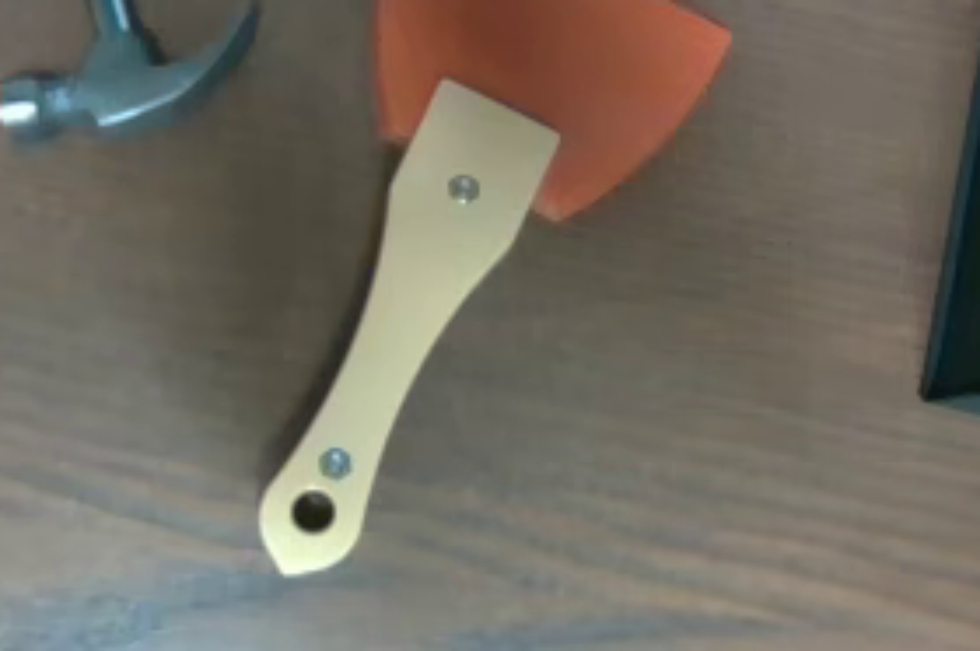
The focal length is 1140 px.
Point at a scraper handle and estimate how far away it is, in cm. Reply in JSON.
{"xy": [470, 176], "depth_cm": 28.4}
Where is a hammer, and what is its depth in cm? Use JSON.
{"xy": [127, 89], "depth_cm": 27.8}
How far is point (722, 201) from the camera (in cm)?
30.9
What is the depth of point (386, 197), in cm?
29.7
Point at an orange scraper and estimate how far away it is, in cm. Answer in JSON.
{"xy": [540, 64], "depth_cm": 29.6}
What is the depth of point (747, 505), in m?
0.303
